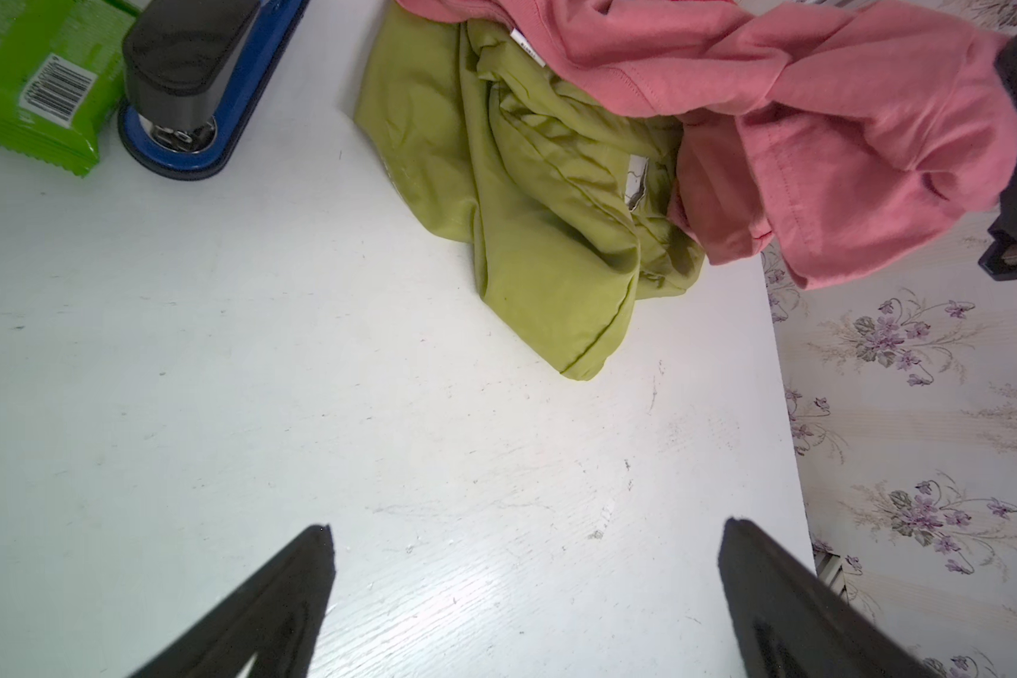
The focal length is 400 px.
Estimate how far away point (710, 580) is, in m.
0.42
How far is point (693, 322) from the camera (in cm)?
45.5
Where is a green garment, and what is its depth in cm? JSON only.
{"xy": [524, 181], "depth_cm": 26.7}
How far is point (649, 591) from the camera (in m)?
0.36
